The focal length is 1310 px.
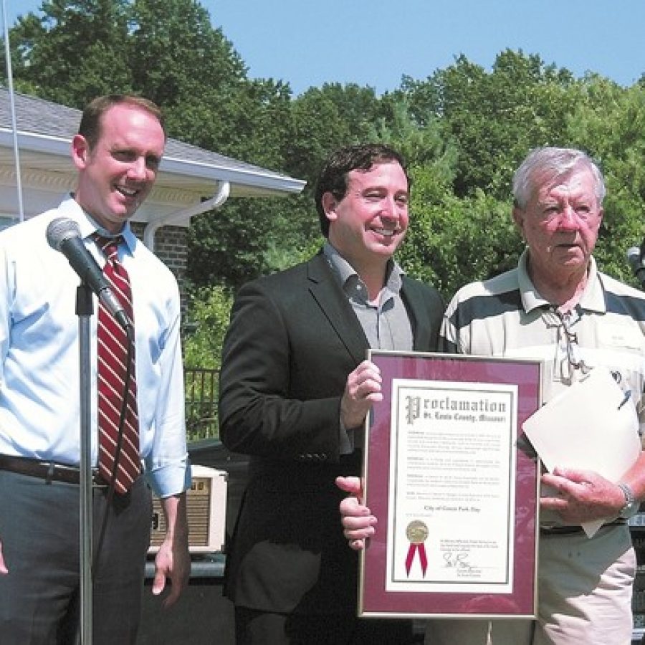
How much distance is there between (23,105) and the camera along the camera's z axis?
50.4 ft

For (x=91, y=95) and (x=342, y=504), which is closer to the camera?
(x=342, y=504)

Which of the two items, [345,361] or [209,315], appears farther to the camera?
[209,315]

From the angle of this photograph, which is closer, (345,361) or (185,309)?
(345,361)

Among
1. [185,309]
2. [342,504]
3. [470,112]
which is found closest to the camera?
[342,504]

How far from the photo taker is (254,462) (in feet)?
12.6

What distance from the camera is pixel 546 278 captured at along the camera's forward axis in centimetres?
377

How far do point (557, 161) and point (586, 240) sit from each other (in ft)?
0.78

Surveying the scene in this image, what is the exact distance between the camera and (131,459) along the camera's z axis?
3.61 m

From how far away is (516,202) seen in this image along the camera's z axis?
3814 millimetres

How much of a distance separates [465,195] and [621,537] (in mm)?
46652

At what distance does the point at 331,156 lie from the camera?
3900 mm

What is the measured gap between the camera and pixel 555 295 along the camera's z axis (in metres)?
3.77

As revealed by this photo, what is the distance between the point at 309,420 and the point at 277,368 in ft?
0.72

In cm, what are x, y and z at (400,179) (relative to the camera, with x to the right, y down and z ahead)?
(23, -41, 380)

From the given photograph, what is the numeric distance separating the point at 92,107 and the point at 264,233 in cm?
4131

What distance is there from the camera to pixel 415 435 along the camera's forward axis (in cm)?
350

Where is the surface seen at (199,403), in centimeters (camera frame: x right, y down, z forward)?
(-130, 86, 1392)

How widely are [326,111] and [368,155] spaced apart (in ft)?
173

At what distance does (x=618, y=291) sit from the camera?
3.83 meters

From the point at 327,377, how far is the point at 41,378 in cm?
80

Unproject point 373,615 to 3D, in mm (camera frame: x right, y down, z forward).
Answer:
(132, 769, 3443)

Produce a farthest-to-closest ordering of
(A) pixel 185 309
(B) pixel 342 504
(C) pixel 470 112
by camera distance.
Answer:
1. (C) pixel 470 112
2. (A) pixel 185 309
3. (B) pixel 342 504
